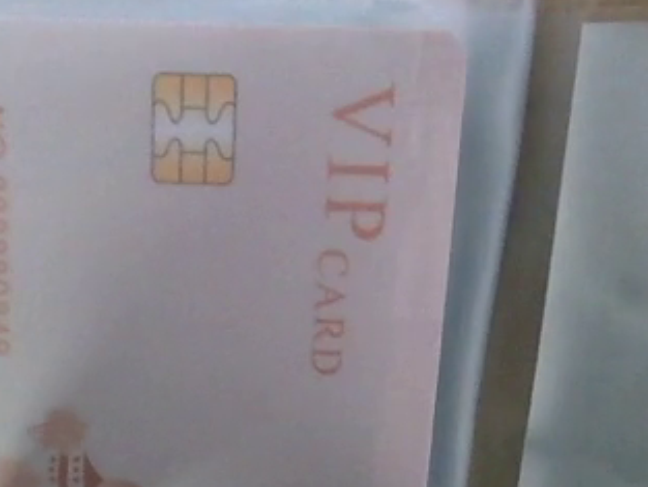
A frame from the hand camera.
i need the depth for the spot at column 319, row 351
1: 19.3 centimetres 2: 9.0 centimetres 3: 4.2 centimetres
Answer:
2
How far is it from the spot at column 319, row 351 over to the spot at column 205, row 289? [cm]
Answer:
1.4 centimetres
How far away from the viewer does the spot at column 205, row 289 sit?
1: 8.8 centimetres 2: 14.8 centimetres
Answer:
1
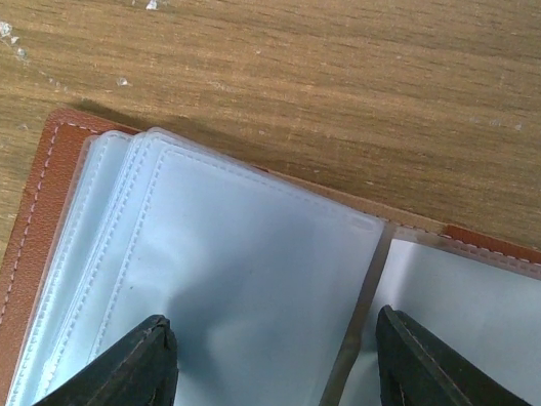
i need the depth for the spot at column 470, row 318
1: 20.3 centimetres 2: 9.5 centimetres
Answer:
2
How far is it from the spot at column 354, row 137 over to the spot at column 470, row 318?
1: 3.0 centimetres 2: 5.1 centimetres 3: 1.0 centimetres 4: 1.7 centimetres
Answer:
2
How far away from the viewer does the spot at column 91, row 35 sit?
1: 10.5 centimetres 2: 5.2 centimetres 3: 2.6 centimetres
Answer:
1
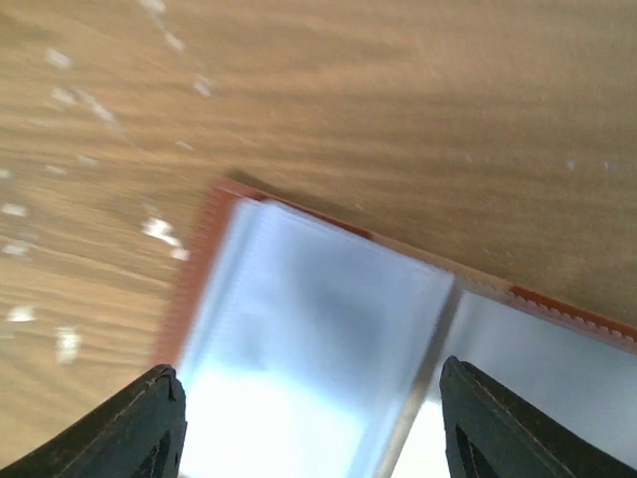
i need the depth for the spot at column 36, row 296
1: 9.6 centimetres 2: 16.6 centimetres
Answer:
2
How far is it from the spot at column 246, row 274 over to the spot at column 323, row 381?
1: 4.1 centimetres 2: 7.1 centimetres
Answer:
1
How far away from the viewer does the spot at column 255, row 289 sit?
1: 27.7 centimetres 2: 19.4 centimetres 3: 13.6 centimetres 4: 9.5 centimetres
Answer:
3
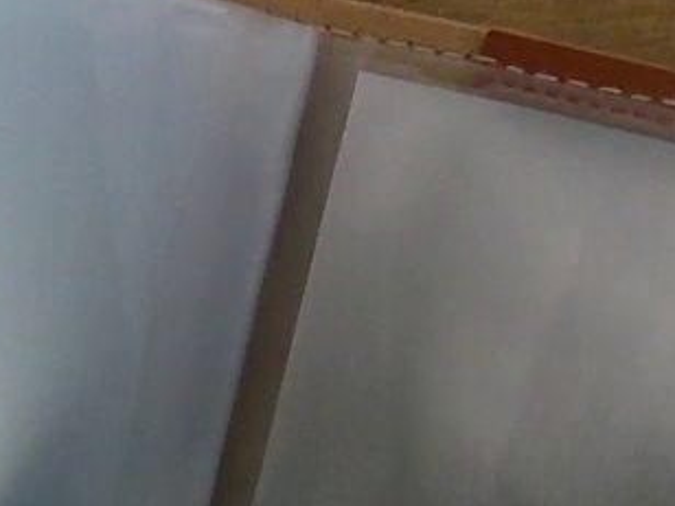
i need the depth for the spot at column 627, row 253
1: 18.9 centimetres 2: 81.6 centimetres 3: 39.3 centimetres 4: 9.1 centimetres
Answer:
4
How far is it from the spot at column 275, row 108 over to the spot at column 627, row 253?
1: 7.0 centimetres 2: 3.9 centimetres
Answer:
2
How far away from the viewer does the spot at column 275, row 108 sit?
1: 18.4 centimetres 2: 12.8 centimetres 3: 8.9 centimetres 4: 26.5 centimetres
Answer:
3
